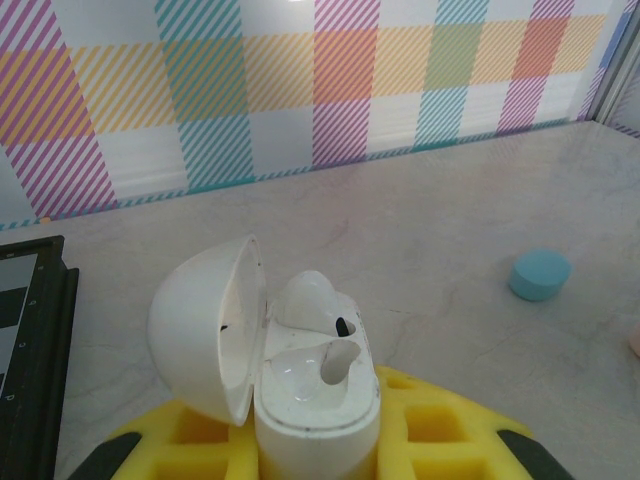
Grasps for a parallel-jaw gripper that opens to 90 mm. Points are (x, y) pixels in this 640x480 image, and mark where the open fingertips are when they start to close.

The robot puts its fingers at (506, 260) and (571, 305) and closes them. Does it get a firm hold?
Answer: Yes

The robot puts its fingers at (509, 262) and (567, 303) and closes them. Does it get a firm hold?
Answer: Yes

